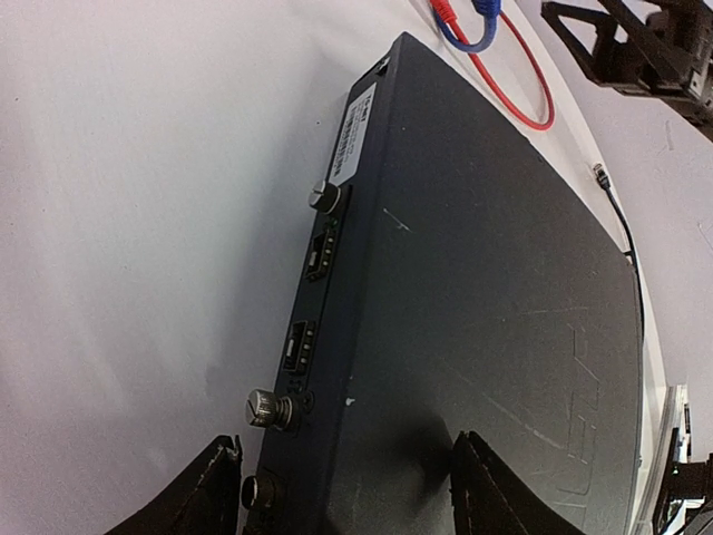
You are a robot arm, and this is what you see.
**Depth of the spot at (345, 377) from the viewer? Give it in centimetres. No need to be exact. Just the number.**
8

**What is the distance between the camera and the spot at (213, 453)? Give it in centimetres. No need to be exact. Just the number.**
8

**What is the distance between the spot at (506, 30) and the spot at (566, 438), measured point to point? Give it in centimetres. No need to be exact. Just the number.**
41

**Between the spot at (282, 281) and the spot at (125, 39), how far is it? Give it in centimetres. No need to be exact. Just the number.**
11

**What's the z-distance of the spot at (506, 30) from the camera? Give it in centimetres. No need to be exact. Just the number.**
35

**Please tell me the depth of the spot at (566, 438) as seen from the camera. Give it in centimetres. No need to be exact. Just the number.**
13

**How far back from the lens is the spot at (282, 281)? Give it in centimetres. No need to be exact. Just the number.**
13

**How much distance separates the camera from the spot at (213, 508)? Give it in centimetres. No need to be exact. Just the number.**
7

